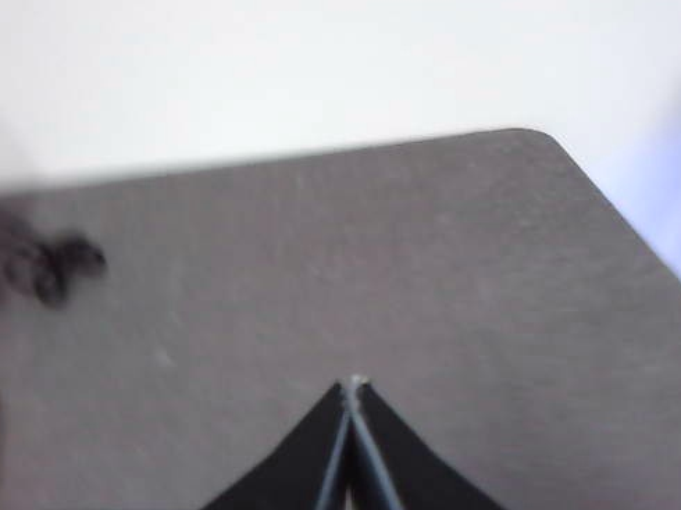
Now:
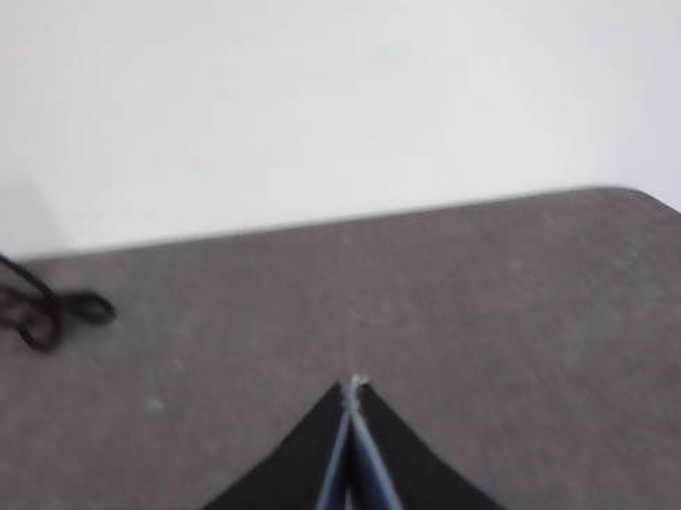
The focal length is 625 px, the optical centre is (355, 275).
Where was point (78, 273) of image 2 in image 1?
[58, 214]
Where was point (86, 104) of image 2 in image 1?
[49, 52]
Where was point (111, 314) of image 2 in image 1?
[105, 264]
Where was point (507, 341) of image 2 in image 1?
[435, 299]
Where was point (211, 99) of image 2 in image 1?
[171, 47]
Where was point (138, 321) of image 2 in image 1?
[129, 273]
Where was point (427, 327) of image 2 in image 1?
[373, 284]
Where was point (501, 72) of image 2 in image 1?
[440, 27]
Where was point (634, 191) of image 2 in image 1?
[544, 134]
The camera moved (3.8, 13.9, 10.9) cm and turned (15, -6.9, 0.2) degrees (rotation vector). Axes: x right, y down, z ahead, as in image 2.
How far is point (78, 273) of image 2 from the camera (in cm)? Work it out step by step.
Same point in image 1: (58, 214)
Lens distortion: small
With the camera's turn undone = (58, 214) rotated by (-15, 6.9, -0.2) degrees = (144, 379)
Parallax in y = 379 − 273 = 106 px
Pixels from centre = 379 − 275 = 104 px
Depth = (focal length × move down − pixels from centre × move ahead) ÷ parallax = (625 × 13.9 − 104 × 10.9) ÷ 106 = (8687.5 − 1133.6) ÷ 106 = 7553.9 ÷ 106 = 71.3 cm
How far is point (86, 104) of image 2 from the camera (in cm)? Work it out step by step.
Same point in image 1: (49, 52)
Lens distortion: small
With the camera's turn undone = (49, 52) rotated by (-15, 6.9, -0.2) degrees = (151, 231)
Parallax in y = 231 − 104 = 127 px
Pixels from centre = 231 − 275 = -44 px
Depth = (focal length × move down − pixels from centre × move ahead) ÷ parallax = (625 × 13.9 − (-44) × 10.9) ÷ 127 = (8687.5 − (-479.6)) ÷ 127 = 9167.1 ÷ 127 = 72.2 cm
